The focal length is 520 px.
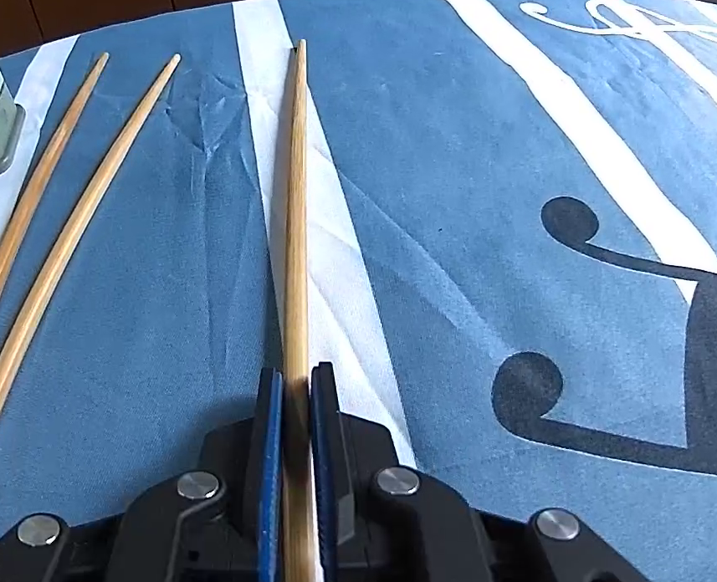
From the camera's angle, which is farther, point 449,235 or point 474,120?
point 474,120

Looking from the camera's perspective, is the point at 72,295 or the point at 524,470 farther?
the point at 72,295

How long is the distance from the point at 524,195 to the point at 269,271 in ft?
0.31

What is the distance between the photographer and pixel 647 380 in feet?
0.43

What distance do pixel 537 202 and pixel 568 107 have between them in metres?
0.07

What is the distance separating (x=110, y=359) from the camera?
0.13m

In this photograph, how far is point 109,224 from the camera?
0.17 m

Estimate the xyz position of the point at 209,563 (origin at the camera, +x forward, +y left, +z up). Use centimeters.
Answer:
(6.2, 1.9, -3.8)

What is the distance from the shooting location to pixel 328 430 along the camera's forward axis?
92 mm

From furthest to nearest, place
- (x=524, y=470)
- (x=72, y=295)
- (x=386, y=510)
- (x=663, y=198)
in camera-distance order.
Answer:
(x=663, y=198) → (x=72, y=295) → (x=524, y=470) → (x=386, y=510)

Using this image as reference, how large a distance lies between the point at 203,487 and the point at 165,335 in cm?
7.6

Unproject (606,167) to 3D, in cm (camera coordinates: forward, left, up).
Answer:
(18.8, -10.1, 4.7)

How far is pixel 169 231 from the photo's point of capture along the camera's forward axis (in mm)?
164

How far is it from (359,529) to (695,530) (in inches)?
3.99

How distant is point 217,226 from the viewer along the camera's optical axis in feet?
0.54

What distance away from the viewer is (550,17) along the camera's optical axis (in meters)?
0.28

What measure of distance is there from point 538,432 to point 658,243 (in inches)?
3.54

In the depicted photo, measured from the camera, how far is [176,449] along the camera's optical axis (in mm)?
120

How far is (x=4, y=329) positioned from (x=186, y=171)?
88mm

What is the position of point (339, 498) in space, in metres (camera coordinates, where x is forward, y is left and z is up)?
(0.074, 0.002, -0.032)

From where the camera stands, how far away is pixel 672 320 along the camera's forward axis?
14.4 centimetres

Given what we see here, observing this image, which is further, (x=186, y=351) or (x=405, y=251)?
(x=405, y=251)

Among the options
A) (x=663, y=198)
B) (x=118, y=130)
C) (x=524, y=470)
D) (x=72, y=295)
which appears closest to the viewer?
(x=524, y=470)
